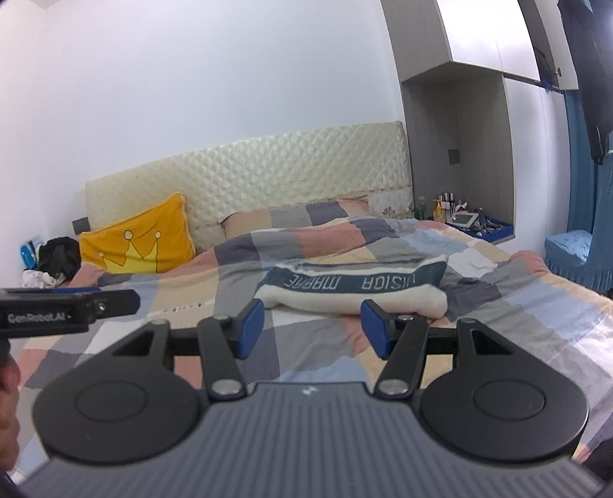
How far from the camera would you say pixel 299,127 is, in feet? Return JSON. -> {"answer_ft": 4.7}
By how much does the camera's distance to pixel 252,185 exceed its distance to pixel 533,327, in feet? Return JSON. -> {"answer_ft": 3.1}
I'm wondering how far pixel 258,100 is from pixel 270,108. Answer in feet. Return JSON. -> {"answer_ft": 0.3}
